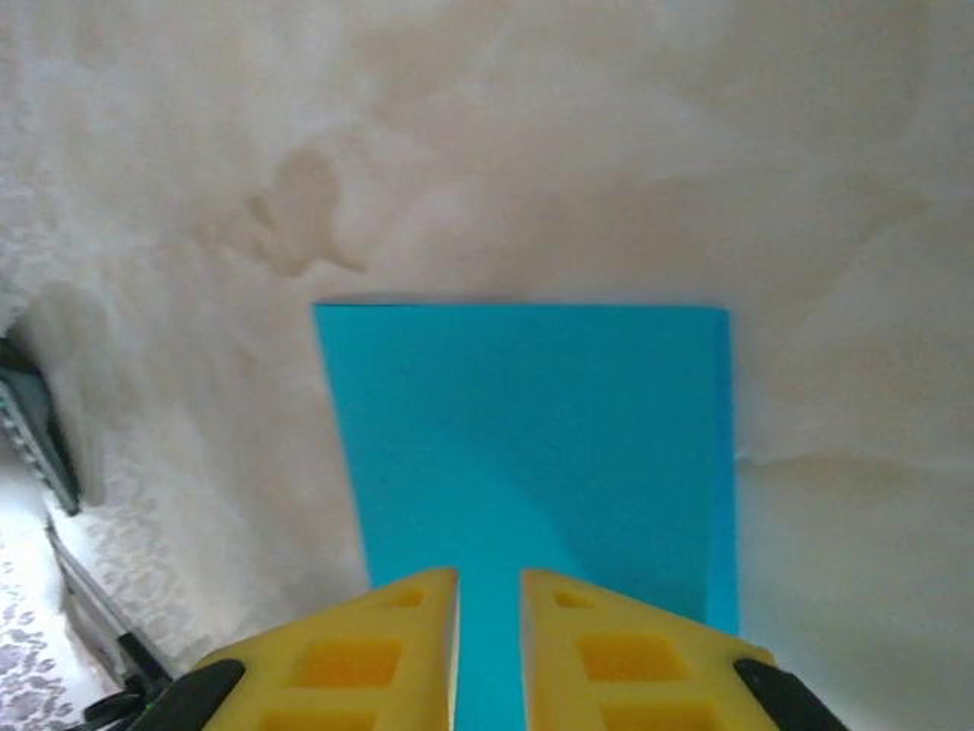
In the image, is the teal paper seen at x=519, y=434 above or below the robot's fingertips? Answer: above
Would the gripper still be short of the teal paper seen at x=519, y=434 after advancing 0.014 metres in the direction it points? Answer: yes
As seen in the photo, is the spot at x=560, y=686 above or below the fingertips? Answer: below
